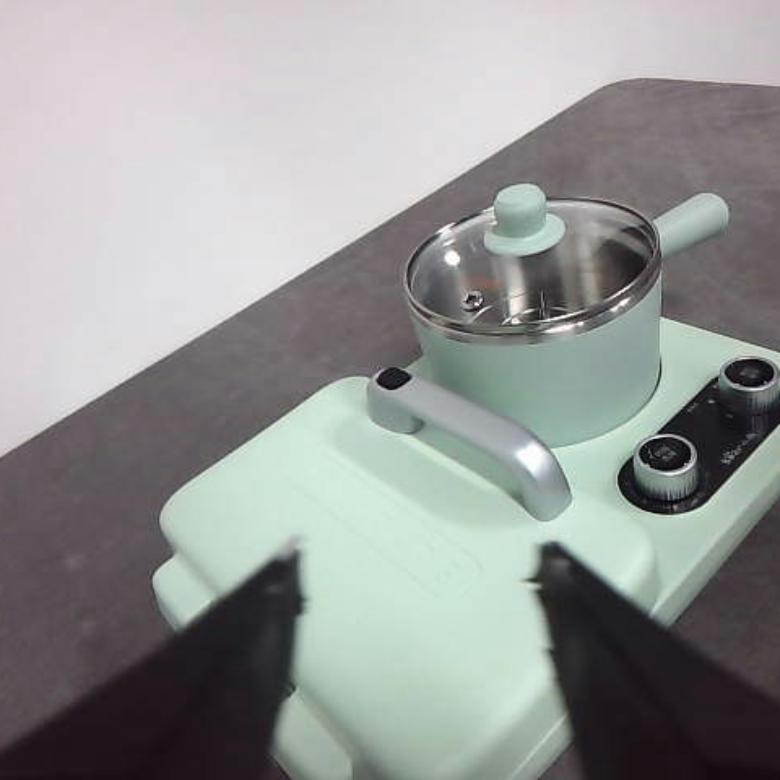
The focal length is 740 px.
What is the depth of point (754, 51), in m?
1.35
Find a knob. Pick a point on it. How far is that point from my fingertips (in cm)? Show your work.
Where the fingertips would meet: pixel (426, 568), depth: about 12.3 cm
Knob: pixel (665, 470), depth: about 39.5 cm
Forward = object depth - fingertip depth = 39.5 - 12.3 = 27.2 cm
Right of the fingertips: about 13.0 cm
Down from the fingertips: about 1.3 cm
Straight-line distance = sqrt(forward^2 + right^2 + down^2) = sqrt(27.2^2 + 13.0^2 + 1.3^2) = 30.2 cm
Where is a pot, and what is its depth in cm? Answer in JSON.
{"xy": [532, 296], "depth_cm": 45.2}
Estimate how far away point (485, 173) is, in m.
0.94
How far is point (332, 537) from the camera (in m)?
0.39
